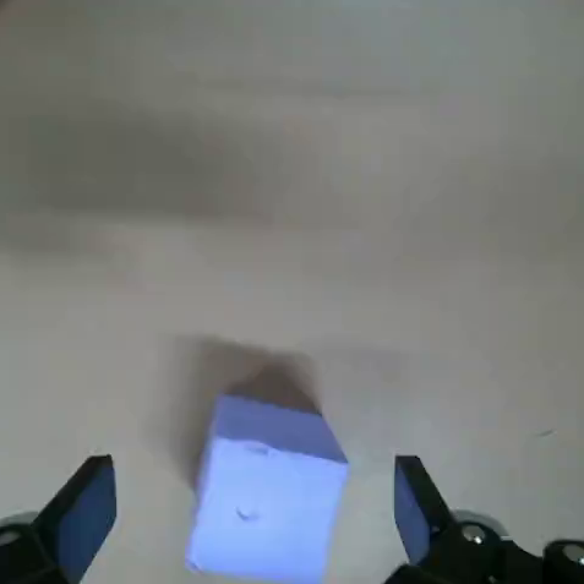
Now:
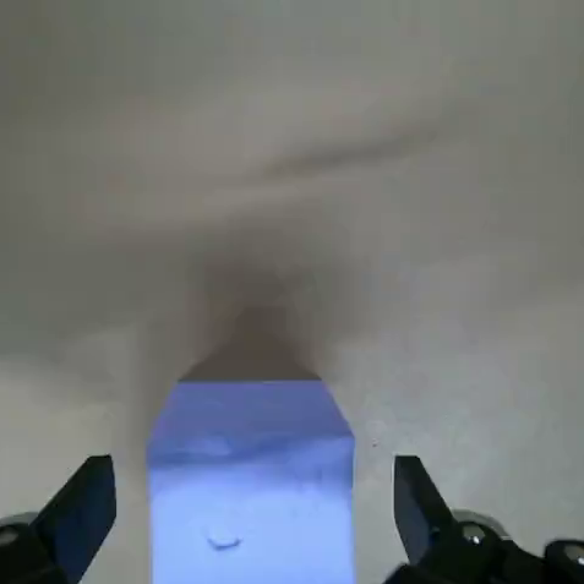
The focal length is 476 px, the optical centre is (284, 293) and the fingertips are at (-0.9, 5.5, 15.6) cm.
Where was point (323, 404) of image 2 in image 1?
[325, 435]
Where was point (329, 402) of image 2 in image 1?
[329, 434]
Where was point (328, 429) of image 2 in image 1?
[328, 454]
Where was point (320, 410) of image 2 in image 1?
[322, 438]
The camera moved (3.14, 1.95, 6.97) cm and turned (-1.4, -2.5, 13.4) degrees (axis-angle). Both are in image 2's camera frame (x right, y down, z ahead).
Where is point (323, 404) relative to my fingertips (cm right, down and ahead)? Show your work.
In image 1: (325, 435)
Lens distortion: small
Corrected for the turn = (325, 435) rotated by (1.4, 2.5, -13.4) degrees = (376, 408)
Disparity in x = 376 − 323 = 53 px
Pixels from centre = 376 − 284 = 92 px
Depth = (focal length × move right − pixels from centre × move ahead) ÷ disparity = (476 × 3.14 − 92 × 6.97) ÷ 53 = (1494.64 − 641.24) ÷ 53 = 853.4 ÷ 53 = 16.1 cm
Right of the camera = (x − centre x) × depth ÷ focal length = (323 − 284) × 16.1 ÷ 476 = 1.3 cm
Down from the camera = (y − centre y) × depth ÷ focal length = (404 − 293) × 16.1 ÷ 476 = 3.8 cm
From the fingertips = (right, down, depth) − fingertips = (1.3, 3.8, 16.1) − (-0.9, 5.5, 15.6) = (2.2, -1.7, 0.5) cm
Between the fingers? maybe
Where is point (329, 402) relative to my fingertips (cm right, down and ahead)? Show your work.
In image 1: (329, 434)
Lens distortion: small
Corrected for the turn = (329, 434) rotated by (1.4, 2.5, -13.4) degrees = (380, 406)
Disparity in x = 380 − 329 = 51 px
Pixels from centre = 380 − 284 = 96 px
Depth = (focal length × move right − pixels from centre × move ahead) ÷ disparity = (476 × 3.14 − 96 × 6.97) ÷ 51 = (1494.64 − 669.12) ÷ 51 = 825.52 ÷ 51 = 16.2 cm
Right of the camera = (x − centre x) × depth ÷ focal length = (329 − 284) × 16.2 ÷ 476 = 1.5 cm
Down from the camera = (y − centre y) × depth ÷ focal length = (402 − 293) × 16.2 ÷ 476 = 3.7 cm
From the fingertips = (right, down, depth) − fingertips = (1.5, 3.7, 16.2) − (-0.9, 5.5, 15.6) = (2.4, -1.8, 0.6) cm
Between the fingers? maybe
